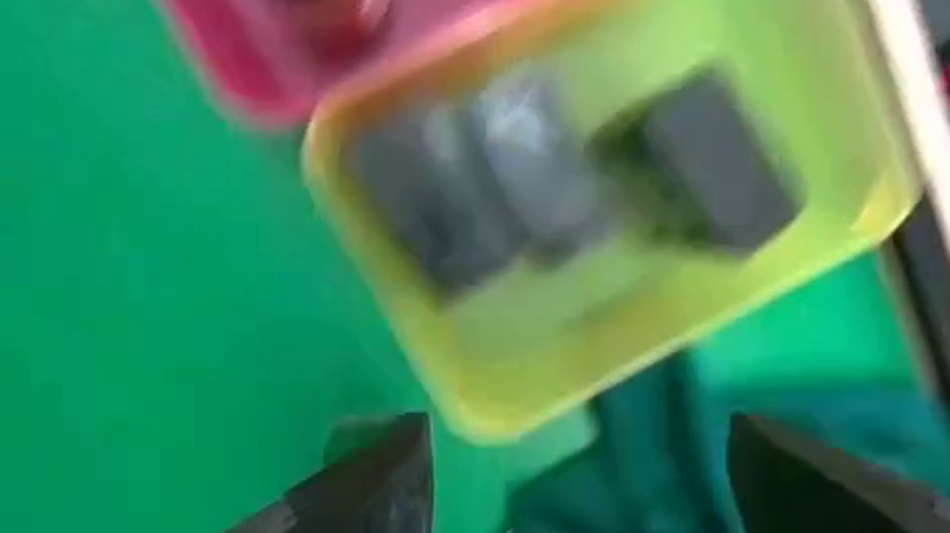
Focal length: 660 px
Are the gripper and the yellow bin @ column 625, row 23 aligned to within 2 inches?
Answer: no
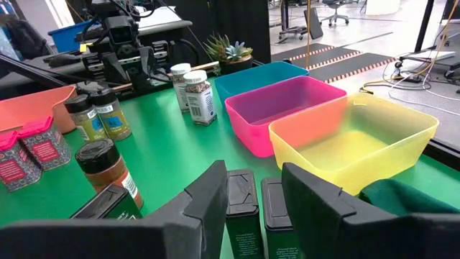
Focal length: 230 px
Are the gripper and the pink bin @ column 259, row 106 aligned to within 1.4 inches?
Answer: no
